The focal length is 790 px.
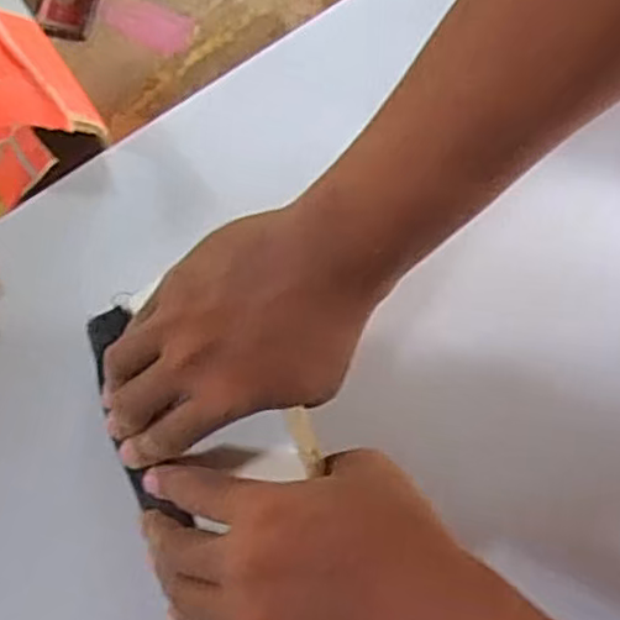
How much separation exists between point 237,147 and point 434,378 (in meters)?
0.197

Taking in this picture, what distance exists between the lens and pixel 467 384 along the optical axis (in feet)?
1.590

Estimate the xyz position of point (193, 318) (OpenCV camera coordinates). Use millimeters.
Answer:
(-55, 4, 371)

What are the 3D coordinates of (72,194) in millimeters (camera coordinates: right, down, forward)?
(-154, -75, 502)

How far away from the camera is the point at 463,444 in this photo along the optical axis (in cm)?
47.7

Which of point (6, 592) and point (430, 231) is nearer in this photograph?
point (430, 231)

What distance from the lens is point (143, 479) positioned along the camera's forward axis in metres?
0.424

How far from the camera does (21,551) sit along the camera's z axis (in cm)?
45.7

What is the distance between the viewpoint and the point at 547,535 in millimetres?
465

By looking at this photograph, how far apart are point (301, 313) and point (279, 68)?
0.234 m

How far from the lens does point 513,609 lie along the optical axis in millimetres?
323

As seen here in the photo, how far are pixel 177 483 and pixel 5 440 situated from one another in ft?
0.468

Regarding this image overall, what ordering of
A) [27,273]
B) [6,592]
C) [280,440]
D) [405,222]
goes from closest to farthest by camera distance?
[405,222]
[280,440]
[6,592]
[27,273]

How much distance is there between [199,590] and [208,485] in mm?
46

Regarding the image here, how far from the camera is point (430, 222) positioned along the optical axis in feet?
1.133

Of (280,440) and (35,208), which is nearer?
(280,440)

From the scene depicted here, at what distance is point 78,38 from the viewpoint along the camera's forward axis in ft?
1.851

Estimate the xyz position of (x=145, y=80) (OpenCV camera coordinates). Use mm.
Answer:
(-120, -167, 561)

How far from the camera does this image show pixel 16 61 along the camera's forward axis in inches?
18.93

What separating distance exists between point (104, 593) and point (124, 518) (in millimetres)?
43

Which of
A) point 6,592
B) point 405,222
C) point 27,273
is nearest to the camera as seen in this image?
point 405,222

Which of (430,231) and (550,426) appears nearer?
(430,231)

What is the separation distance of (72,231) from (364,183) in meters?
0.234
